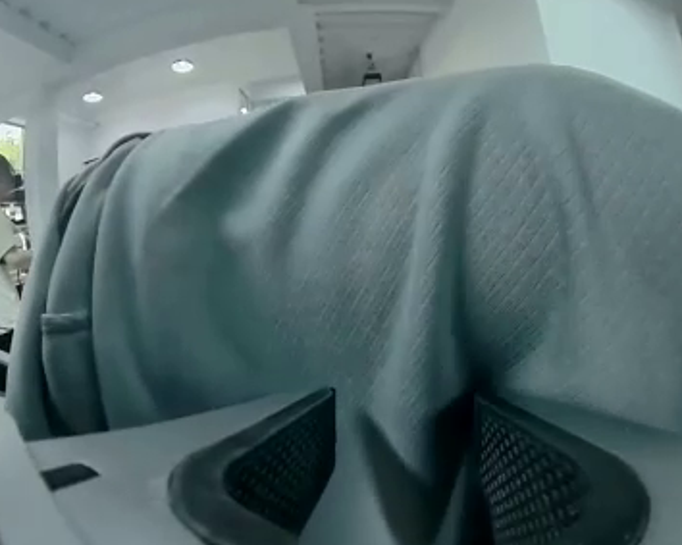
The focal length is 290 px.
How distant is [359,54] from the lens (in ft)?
9.433

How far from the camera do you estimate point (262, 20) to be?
72.70 inches

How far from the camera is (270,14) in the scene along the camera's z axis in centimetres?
181.7

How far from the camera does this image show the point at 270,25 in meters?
1.897

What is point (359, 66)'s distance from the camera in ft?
10.382

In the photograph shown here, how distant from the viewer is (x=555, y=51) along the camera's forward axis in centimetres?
93.1

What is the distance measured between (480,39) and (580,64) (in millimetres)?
820

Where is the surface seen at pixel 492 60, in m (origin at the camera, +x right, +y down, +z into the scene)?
(0.925, -1.376, 1.419)

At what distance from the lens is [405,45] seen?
2.662m

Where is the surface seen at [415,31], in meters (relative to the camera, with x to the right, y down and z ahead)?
(0.673, -2.523, 2.391)

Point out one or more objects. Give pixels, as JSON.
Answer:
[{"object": "grey garment", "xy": [424, 260]}]

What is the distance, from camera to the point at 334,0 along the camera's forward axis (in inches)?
70.86
